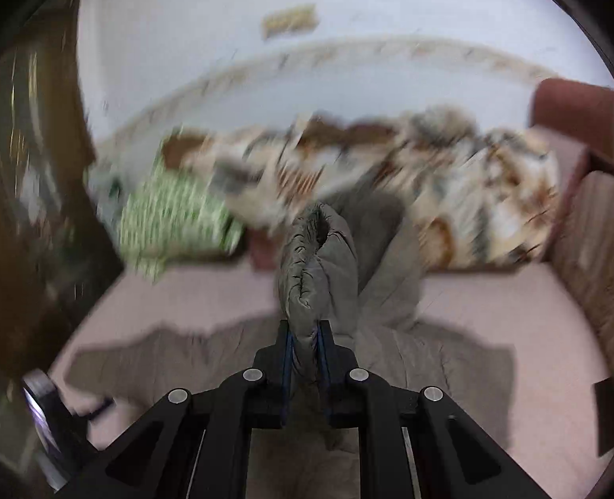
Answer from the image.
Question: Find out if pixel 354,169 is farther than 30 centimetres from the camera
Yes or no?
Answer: yes

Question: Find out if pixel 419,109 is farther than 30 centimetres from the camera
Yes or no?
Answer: yes

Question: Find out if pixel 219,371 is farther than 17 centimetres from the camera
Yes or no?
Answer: yes

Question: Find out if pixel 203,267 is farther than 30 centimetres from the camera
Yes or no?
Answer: yes

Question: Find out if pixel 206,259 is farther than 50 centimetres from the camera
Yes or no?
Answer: yes

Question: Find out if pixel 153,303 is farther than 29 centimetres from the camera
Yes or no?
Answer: yes

